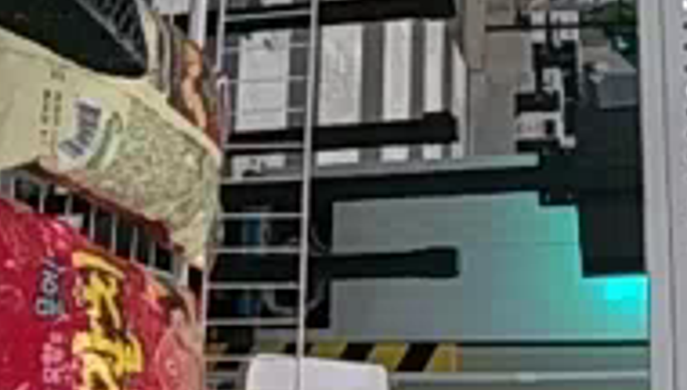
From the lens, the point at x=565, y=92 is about 9.59 m away.
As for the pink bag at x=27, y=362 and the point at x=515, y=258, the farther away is the point at x=515, y=258.
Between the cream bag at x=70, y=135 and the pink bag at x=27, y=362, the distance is 0.11 m.
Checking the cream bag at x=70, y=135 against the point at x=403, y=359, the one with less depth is the cream bag at x=70, y=135.
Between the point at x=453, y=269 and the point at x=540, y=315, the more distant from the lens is the point at x=540, y=315.
